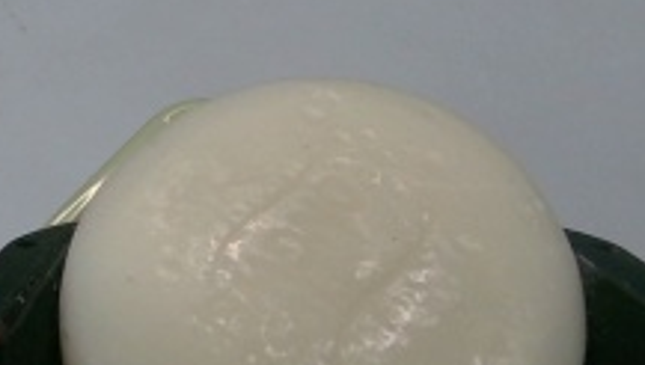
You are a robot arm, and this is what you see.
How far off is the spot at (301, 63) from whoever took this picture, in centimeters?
Roughly 27.8 centimeters.
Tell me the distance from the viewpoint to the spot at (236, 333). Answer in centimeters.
Roughly 7.0 centimeters.
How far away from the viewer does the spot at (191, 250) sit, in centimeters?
Roughly 7.4 centimeters.
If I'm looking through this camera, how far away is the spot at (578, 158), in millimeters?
Roughly 244 millimeters.
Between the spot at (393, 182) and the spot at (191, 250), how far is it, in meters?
Roughly 0.026 meters.
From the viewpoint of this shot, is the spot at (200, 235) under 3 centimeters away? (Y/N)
N.
